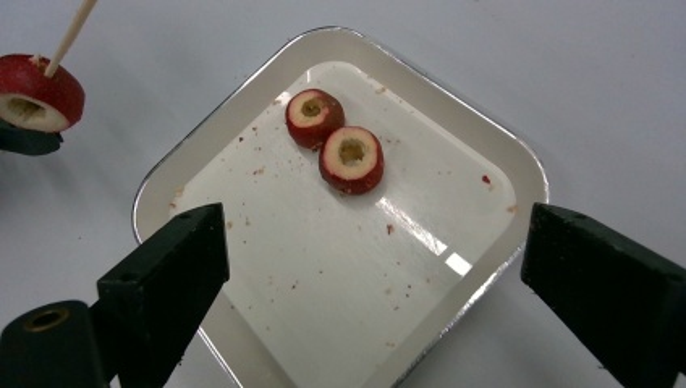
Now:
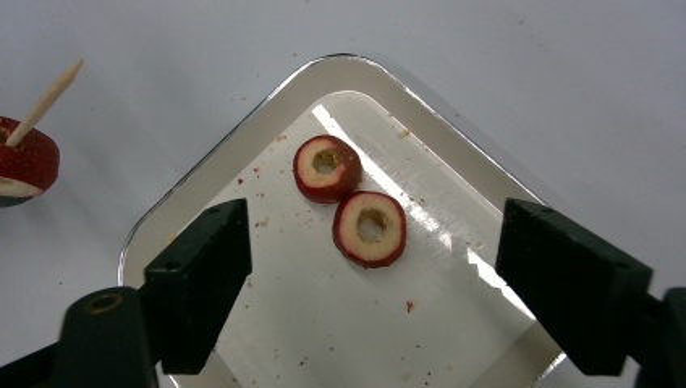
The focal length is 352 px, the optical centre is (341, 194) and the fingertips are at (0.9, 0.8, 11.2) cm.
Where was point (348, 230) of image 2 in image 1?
[331, 156]
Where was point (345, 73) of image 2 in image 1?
[329, 44]
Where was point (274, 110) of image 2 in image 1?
[269, 78]
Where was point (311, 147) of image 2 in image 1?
[300, 98]
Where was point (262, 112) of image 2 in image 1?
[259, 77]
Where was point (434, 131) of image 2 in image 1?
[406, 83]
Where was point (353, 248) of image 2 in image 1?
[335, 170]
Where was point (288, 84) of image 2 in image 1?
[281, 54]
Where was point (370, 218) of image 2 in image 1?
[351, 154]
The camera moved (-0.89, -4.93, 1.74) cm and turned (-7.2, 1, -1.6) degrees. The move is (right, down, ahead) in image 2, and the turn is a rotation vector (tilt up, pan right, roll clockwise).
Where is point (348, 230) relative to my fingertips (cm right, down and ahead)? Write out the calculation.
Match in image 1: (331, 156)
Lens distortion: small
Corrected for the turn = (331, 156) rotated by (7.2, -1, 1.6) degrees = (326, 110)
Parallax in y = 110 - 230 = -120 px
Pixels from centre = 110 - 194 = -84 px
Depth = (focal length * move down - pixels from centre * move ahead) / parallax = (352 * (-4.93) - (-84) * 1.74) / (-120) = (-1735.36 - (-146.16)) / (-120) = -1589.2 / (-120) = 13.2 cm
Right of the camera = (x - centre x) * depth / focal length = (348 - 341) * 13.2 / 352 = 0.3 cm
Down from the camera = (y - centre y) * depth / focal length = (230 - 194) * 13.2 / 352 = 1.3 cm
From the fingertips = (right, down, depth) - fingertips = (0.3, 1.3, 13.2) - (0.9, 0.8, 11.2) = (-0.6, 0.5, 2.0) cm
Between the fingers? no
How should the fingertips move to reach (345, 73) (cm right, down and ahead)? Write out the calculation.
Match in image 1: (329, 44)
Lens distortion: small
Corrected for the turn = (329, 44) rotated by (7.2, -1, 1.6) degrees = (327, -12)
Parallax in y = -12 - 73 = -85 px
Pixels from centre = -12 - 194 = -206 px
Depth = (focal length * move down - pixels from centre * move ahead) / parallax = (352 * (-4.93) - (-206) * 1.74) / (-85) = (-1735.36 - (-358.44)) / (-85) = -1376.92 / (-85) = 16.2 cm
Right of the camera = (x - centre x) * depth / focal length = (345 - 341) * 16.2 / 352 = 0.2 cm
Down from the camera = (y - centre y) * depth / focal length = (73 - 194) * 16.2 / 352 = -5.6 cm
From the fingertips = (right, down, depth) - fingertips = (0.2, -5.6, 16.2) - (0.9, 0.8, 11.2) = (-0.7, -6.4, 5.0) cm
Between the fingers? no
